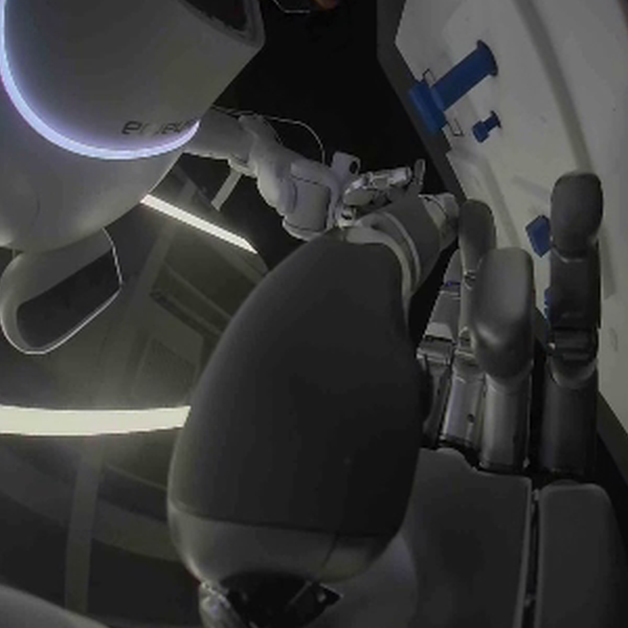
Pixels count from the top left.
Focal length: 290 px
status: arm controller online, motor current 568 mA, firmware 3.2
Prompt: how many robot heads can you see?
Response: one

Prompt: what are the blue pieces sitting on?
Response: a white surface

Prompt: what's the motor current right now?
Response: 568 mA

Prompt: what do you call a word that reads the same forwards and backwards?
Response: it's called a palindrome.

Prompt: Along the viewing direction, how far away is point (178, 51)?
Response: 16.3 cm

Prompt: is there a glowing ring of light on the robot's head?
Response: yes, a curved light glows along the edge of its head.

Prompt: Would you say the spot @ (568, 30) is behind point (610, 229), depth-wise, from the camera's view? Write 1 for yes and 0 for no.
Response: 0

